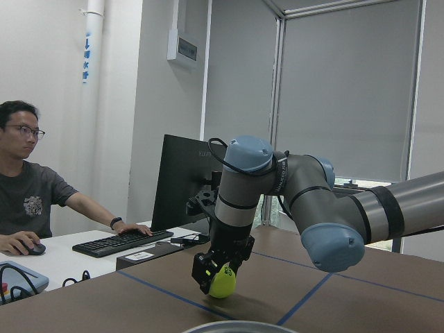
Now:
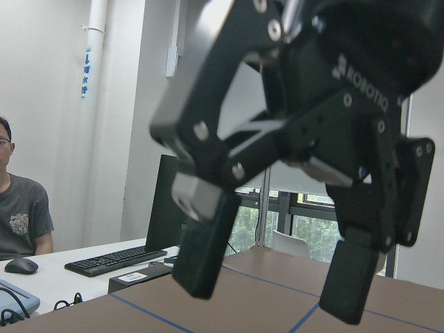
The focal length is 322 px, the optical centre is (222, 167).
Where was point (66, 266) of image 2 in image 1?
[73, 248]
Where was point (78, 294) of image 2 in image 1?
[85, 272]
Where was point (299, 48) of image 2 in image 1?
moved
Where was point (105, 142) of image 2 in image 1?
[108, 128]
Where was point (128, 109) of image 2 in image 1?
[130, 94]
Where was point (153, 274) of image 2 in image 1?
[160, 253]
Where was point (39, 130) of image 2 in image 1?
[42, 116]
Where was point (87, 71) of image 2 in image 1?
[87, 56]
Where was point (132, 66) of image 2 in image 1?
[133, 49]
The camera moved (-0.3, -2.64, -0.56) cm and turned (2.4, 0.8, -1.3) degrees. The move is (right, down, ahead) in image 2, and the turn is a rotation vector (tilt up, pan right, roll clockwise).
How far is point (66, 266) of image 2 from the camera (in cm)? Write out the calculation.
Match in image 1: (73, 248)
Lens distortion: small
With the camera's turn undone = (73, 248) rotated by (-2.4, -0.8, 1.3) degrees = (64, 260)
Disparity in y = 260 − 266 = -6 px, too small to triangulate
Depth ≈ 118.2 cm
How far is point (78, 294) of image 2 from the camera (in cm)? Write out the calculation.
Match in image 1: (85, 272)
Lens distortion: small
With the camera's turn undone = (85, 272) rotated by (-2.4, -0.8, 1.3) degrees = (75, 285)
Disparity in y = 285 − 294 = -9 px, too small to triangulate
Depth ≈ 79.2 cm
